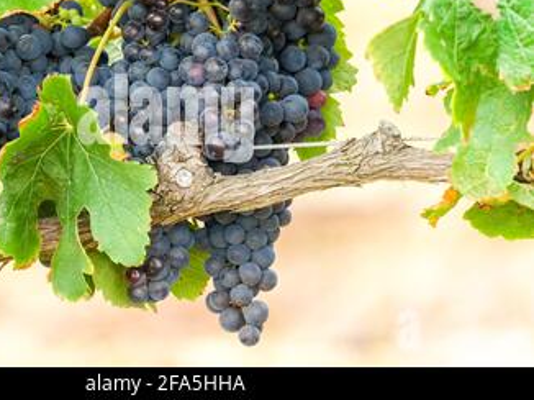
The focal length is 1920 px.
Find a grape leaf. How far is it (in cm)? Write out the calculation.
Position in the image: (71, 187)
Edges: (43, 84), (89, 292)
Span in pixels = √((89 - 43)² + (292 - 84)²) = 213 px
Real span ≈ 11.8 cm
Distance = focal length · real span / span in pixels = 1920 · 11.8 / 213 = 106.4 cm
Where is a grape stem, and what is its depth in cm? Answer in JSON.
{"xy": [102, 48], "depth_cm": 110.1}
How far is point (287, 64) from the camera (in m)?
1.118
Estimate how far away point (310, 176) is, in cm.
105.2
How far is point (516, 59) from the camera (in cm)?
97.3
